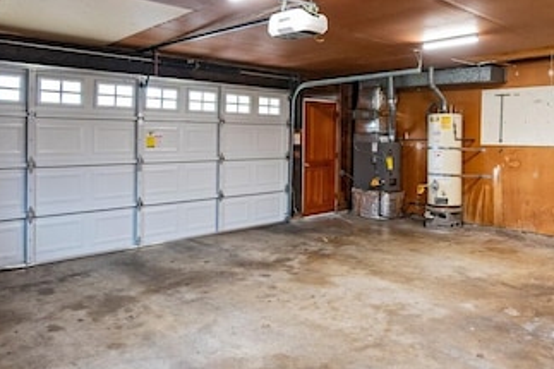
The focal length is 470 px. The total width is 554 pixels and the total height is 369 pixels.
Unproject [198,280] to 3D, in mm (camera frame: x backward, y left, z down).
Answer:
(-4643, 739, 910)

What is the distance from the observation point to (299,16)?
115 inches

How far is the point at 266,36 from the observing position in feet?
15.6

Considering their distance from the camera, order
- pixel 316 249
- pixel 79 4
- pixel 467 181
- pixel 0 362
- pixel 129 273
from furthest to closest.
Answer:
pixel 467 181 → pixel 316 249 → pixel 129 273 → pixel 79 4 → pixel 0 362

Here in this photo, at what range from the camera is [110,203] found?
5.77m

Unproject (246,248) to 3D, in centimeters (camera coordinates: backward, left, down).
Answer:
(-596, 36, 78)

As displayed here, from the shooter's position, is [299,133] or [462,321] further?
[299,133]

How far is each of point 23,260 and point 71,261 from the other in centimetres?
46

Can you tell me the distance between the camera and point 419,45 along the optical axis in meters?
5.17

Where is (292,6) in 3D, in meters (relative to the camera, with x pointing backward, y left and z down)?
(-3.43, -0.13, -1.35)

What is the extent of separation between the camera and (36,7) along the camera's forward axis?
3.91 meters

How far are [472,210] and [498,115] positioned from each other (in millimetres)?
1493

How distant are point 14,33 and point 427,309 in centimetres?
477

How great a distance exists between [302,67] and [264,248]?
2908 mm

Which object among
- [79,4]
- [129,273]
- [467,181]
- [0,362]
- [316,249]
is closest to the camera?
[0,362]

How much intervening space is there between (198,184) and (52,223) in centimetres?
188

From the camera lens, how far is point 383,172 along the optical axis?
7.63 meters

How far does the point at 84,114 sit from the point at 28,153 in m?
0.73

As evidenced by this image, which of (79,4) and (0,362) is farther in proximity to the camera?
(79,4)

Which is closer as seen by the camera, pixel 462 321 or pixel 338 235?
pixel 462 321

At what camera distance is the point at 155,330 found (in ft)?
11.4

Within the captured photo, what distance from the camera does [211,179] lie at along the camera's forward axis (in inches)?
265

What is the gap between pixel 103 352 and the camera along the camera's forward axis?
3.15 meters
